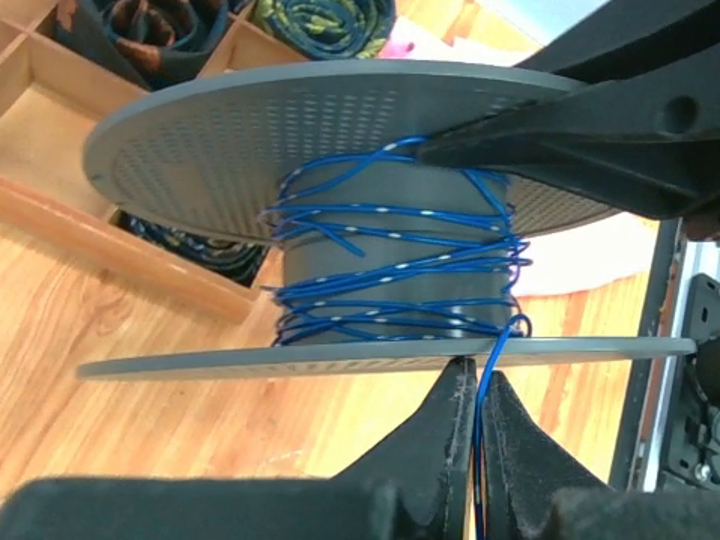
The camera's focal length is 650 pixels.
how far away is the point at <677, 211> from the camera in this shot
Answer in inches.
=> 6.9
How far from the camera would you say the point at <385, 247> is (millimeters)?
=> 193
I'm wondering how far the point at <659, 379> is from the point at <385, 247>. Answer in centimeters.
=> 42.3
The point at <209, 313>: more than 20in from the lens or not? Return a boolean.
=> False
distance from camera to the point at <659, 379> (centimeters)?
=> 52.0
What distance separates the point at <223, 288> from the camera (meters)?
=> 0.379
